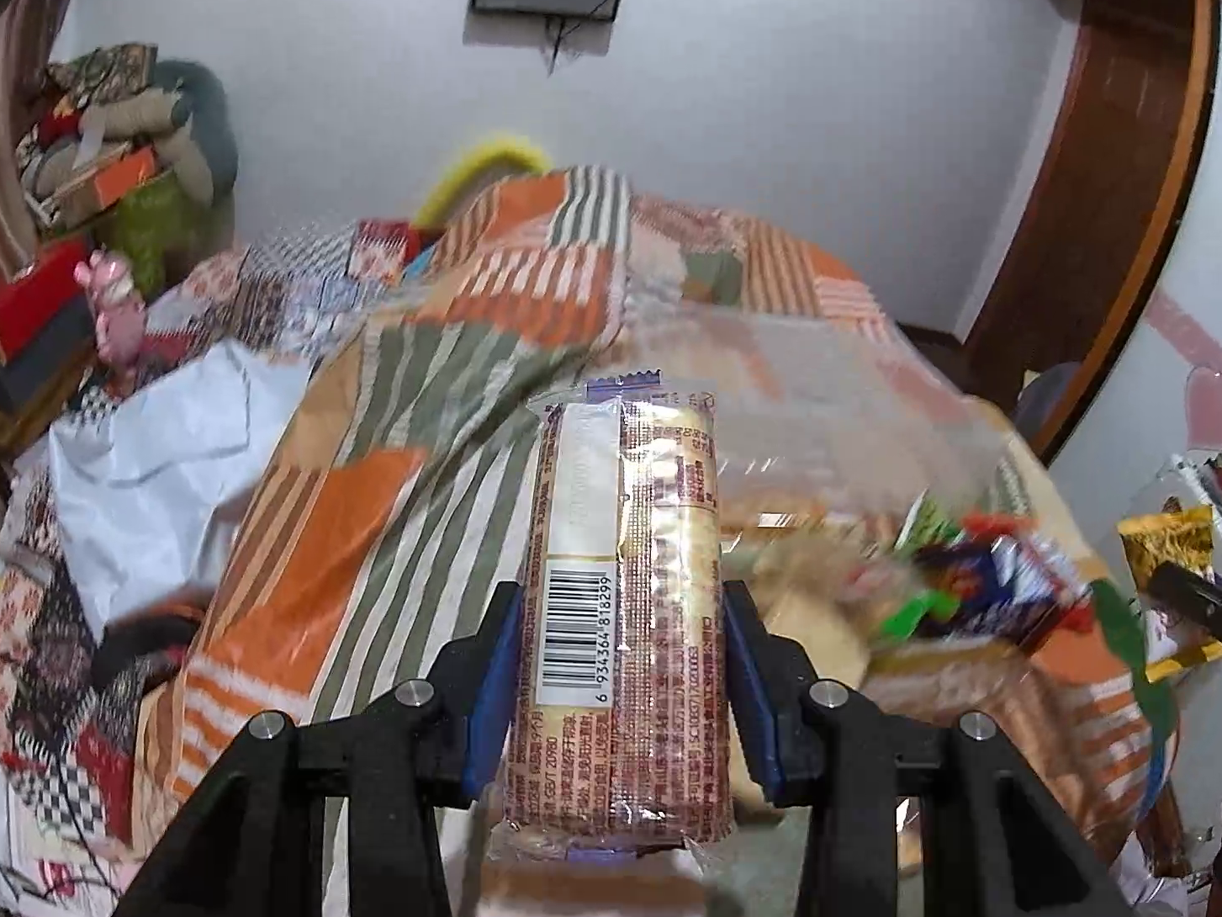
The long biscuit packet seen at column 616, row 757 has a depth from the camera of 8.3 centimeters.
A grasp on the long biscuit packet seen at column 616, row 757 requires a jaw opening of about 4.0 centimeters.
